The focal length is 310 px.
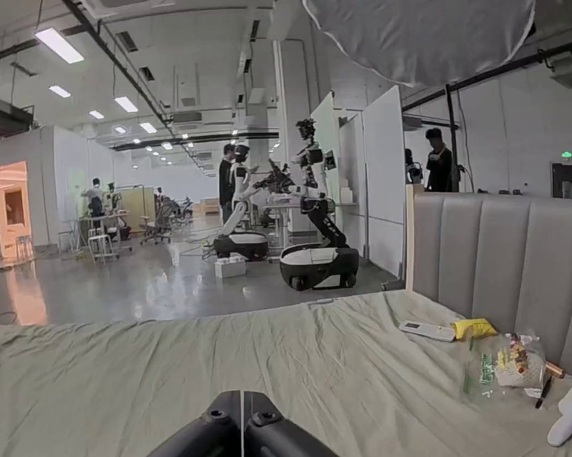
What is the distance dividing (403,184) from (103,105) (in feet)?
24.508

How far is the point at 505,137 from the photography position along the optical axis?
6278 mm

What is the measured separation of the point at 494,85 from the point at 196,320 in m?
8.566

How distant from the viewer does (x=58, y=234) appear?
5.636 metres

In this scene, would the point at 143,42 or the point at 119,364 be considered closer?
the point at 119,364

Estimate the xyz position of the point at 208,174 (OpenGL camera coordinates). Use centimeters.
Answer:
(-180.1, 130.2, -715.9)

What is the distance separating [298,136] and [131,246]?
395.2 cm

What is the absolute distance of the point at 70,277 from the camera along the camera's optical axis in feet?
12.007

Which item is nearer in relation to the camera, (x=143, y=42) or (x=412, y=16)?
(x=412, y=16)

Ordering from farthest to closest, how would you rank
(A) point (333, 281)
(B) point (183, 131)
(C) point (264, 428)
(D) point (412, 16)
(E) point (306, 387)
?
(B) point (183, 131), (A) point (333, 281), (D) point (412, 16), (E) point (306, 387), (C) point (264, 428)

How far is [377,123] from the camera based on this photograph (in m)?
3.043

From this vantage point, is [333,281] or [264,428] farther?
[333,281]

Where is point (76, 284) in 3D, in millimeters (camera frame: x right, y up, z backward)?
(-2660, -665, -3313)

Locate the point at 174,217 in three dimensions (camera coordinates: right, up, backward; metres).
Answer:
(-2.459, 0.280, -6.619)

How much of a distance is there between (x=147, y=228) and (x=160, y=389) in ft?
20.903

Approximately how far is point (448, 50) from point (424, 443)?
1170 mm

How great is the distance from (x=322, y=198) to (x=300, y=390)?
219.1 centimetres

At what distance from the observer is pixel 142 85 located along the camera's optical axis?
6.787 metres

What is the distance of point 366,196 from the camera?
11.602 ft

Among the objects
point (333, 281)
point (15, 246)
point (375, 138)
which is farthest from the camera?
point (15, 246)

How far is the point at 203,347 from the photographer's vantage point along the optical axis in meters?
0.711

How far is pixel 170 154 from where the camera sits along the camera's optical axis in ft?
22.863

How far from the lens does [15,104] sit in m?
4.923
